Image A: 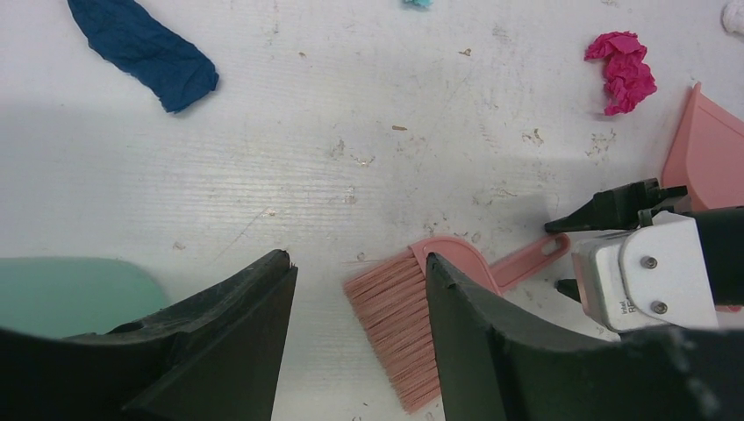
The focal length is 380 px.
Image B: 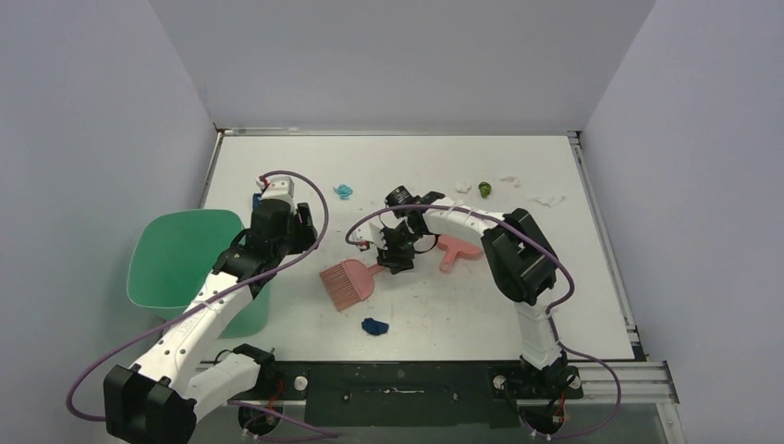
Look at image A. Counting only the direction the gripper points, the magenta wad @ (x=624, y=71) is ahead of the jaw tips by 239 mm.
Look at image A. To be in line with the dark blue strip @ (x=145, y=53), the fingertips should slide 161 mm to the left.
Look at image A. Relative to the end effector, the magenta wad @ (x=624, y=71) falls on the right.
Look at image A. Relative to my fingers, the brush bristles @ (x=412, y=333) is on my right.
